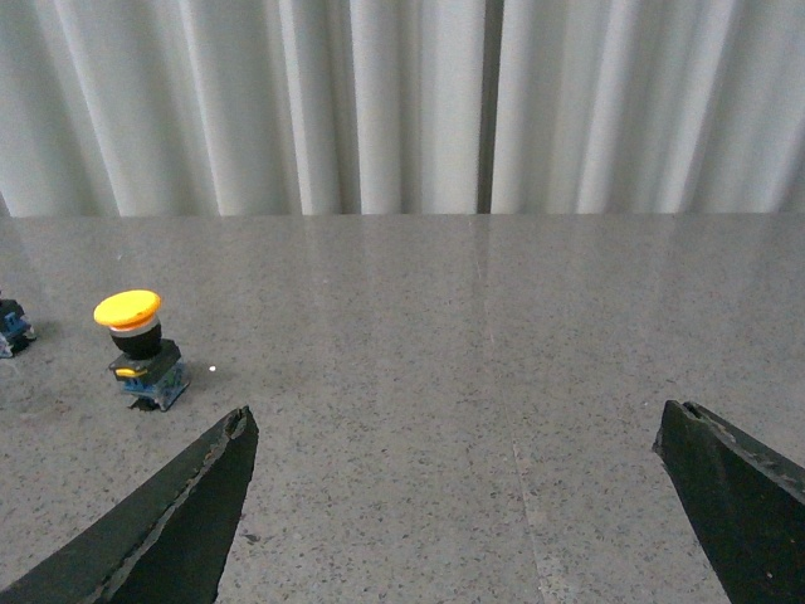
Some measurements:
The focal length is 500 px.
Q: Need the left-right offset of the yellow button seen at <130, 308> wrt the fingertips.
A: 18.0 cm left
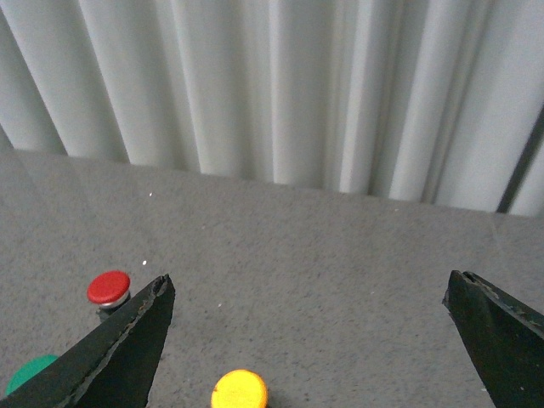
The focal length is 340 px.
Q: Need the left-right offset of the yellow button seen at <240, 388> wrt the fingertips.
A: 3.0 cm left
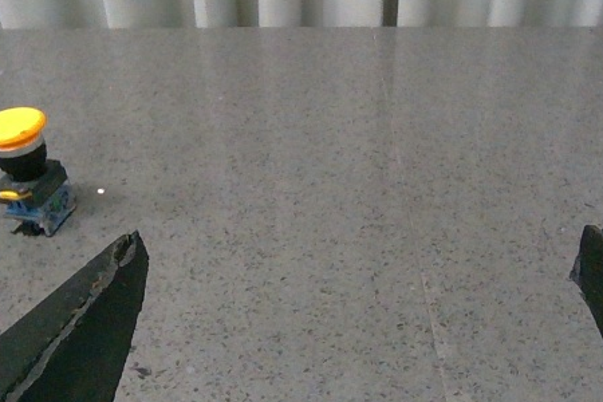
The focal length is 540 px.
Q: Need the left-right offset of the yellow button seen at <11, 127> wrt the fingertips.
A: 18.1 cm left
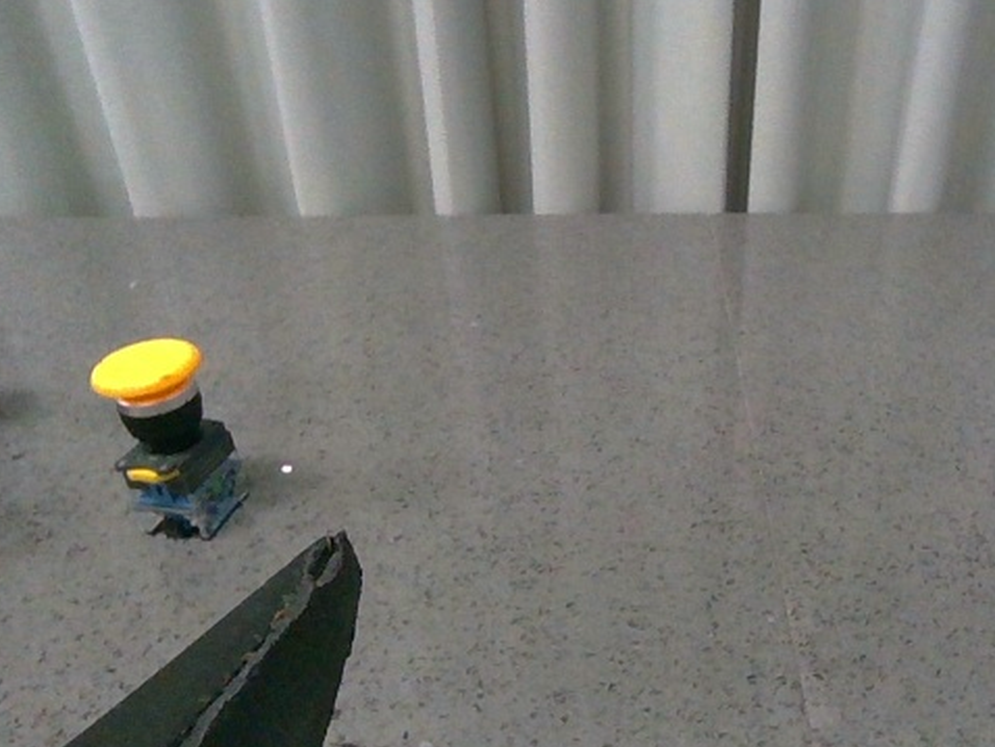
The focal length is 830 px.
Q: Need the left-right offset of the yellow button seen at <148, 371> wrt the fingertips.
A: 18.0 cm left
